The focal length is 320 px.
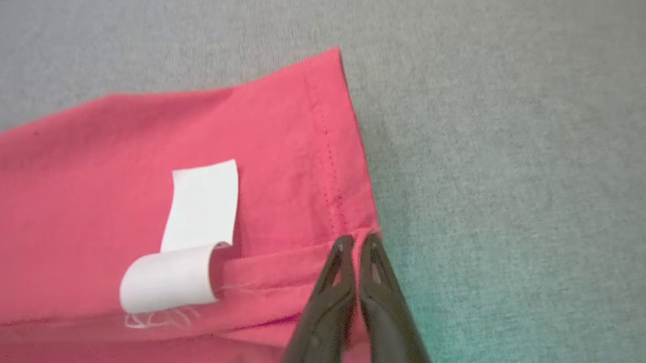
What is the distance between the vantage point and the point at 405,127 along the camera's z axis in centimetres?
15.5

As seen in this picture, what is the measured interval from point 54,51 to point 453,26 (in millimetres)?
240

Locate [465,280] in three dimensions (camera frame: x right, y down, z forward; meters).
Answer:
(0.059, 0.040, 0.123)

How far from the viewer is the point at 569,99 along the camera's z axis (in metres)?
0.154

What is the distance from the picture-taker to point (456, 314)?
118 mm

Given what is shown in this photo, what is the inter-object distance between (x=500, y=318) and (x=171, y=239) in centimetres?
13.4

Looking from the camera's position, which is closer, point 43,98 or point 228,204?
point 228,204

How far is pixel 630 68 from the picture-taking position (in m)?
0.161

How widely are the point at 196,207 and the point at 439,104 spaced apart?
12.2 cm

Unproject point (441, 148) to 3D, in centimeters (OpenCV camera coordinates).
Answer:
(5.6, -1.6, 14.8)

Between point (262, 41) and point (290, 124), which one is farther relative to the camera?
point (262, 41)

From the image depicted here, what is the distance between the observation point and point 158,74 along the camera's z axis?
0.190 m

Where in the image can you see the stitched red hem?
[357,241]

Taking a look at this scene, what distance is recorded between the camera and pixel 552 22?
0.179 meters

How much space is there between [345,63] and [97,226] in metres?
0.139

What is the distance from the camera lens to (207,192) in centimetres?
13.8

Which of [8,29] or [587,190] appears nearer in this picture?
[587,190]

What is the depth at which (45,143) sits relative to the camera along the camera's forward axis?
0.150 m
